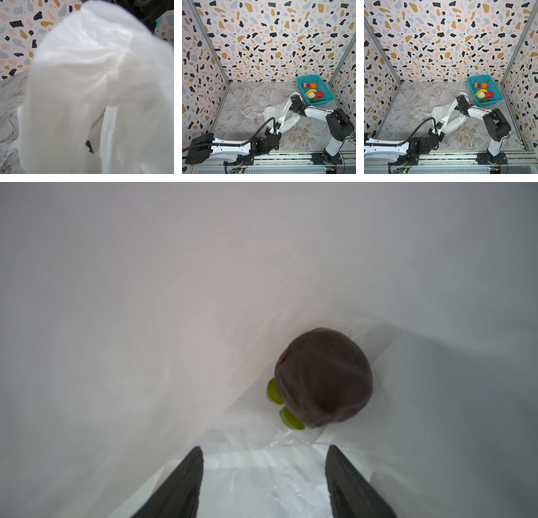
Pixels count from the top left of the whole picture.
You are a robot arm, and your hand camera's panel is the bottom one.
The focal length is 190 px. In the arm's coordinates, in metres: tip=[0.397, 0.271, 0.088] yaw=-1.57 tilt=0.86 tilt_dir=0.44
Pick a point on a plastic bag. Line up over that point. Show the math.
Plastic bag: at (145, 298)
Where the gripper would land: (300, 436)
Gap right in the picture ~ -0.225 m
Gap up in the picture ~ 0.170 m
Picture right, in the arm's axes = (cos(yaw), sin(yaw)) = (cos(-1.57), sin(-1.57)) = (0.001, -1.000)
Picture up, in the arm's axes = (-sin(yaw), cos(yaw)) = (1.000, 0.001)
Move = gap right * picture right + gap up * picture up = -0.225 * (0.001, -1.000) + 0.170 * (1.000, 0.001) = (0.170, 0.225) m
Goal = tip + move = (0.397, 0.271) + (0.170, 0.225) = (0.567, 0.496) m
Length of the move = sqrt(0.170**2 + 0.225**2) = 0.282 m
Already lined up (within 0.02 m)? 0.282 >= 0.02, so no
